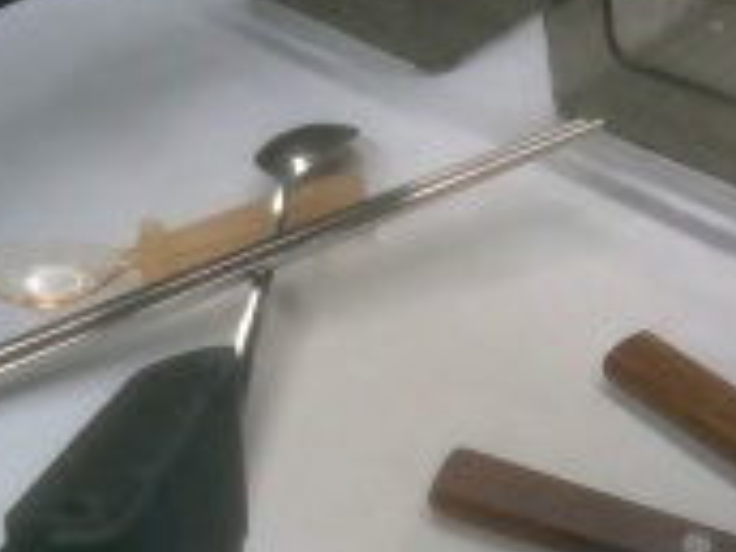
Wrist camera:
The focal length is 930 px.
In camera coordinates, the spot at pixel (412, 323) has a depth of 27.1 cm.
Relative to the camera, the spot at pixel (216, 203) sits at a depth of 34.2 cm.
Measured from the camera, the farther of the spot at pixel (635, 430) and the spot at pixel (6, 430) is the spot at pixel (6, 430).
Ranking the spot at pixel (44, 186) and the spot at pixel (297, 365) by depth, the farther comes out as the spot at pixel (44, 186).
